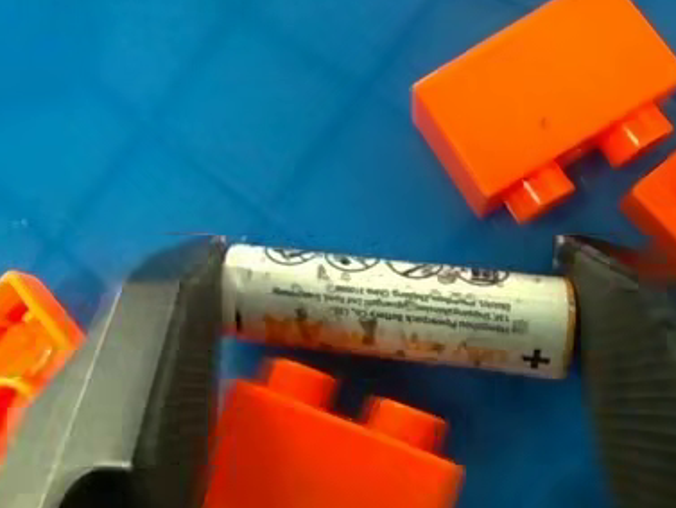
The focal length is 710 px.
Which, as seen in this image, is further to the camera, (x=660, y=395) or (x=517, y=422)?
(x=517, y=422)

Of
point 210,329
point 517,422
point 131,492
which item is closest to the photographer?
point 131,492

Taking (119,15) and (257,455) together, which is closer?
(257,455)

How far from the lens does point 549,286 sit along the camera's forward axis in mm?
97

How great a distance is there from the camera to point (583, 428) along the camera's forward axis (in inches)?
4.27

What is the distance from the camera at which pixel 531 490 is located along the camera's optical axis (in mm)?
107

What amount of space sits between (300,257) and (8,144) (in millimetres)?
65

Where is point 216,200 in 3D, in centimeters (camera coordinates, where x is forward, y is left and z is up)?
(12.1, 2.1, 0.9)

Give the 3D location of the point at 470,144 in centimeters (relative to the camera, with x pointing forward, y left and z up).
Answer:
(10.5, -1.9, 1.6)

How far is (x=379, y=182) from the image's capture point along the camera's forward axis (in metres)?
0.119

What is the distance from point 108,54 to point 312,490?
3.40 inches

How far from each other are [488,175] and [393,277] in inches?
0.83

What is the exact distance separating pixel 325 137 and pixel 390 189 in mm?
14

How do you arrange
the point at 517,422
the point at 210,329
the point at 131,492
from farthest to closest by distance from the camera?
the point at 517,422 > the point at 210,329 > the point at 131,492

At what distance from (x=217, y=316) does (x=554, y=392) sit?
5.2 centimetres

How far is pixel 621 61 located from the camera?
0.344 feet

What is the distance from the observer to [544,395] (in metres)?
0.110

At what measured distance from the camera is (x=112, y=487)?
61mm

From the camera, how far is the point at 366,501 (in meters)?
0.092

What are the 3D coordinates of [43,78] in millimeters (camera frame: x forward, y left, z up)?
(129, 56, 33)

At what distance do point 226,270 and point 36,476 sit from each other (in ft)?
0.142

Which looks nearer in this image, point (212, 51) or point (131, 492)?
point (131, 492)

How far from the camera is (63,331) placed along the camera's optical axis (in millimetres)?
102
